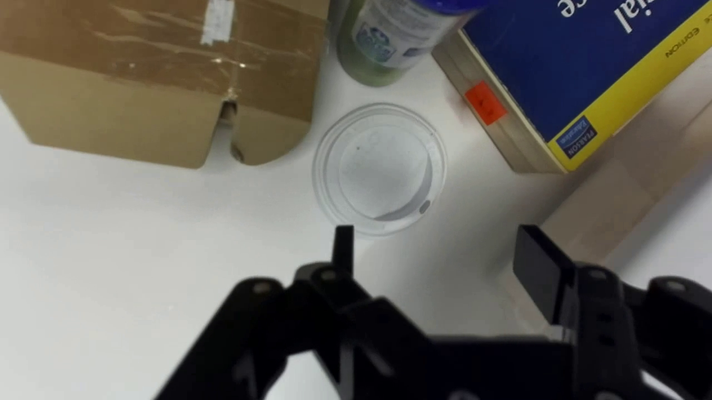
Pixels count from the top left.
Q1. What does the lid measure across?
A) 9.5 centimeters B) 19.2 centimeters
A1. A)

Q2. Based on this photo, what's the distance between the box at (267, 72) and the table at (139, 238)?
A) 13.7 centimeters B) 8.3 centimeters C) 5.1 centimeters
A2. A)

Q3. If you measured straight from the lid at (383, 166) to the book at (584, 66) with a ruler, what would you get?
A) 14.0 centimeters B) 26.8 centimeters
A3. A)

